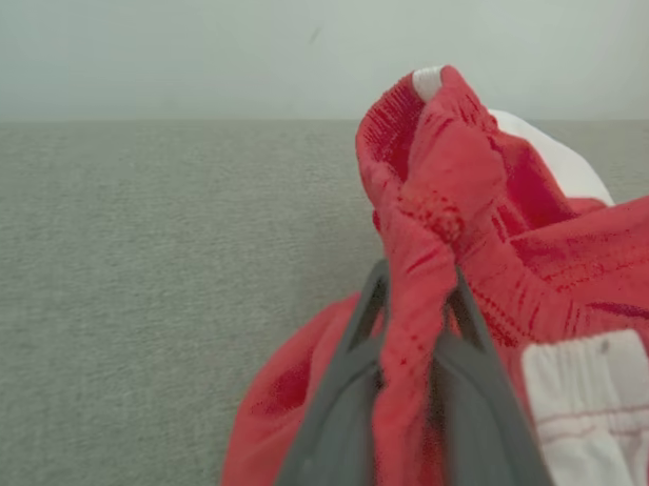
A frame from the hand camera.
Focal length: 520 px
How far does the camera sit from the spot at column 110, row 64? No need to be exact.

17 inches

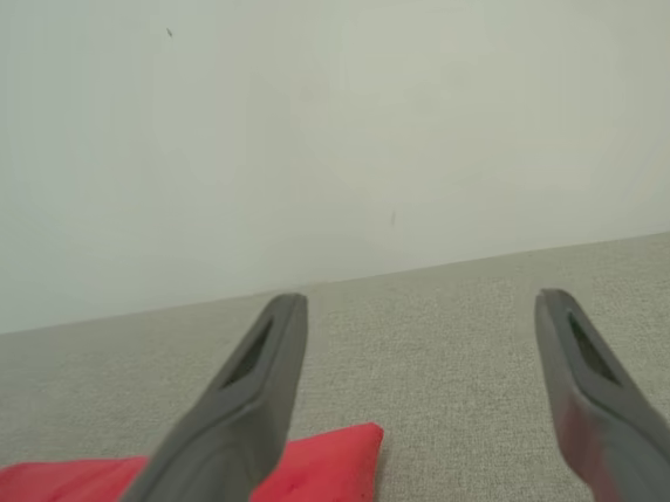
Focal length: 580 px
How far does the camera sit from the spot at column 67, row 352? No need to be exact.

21 inches

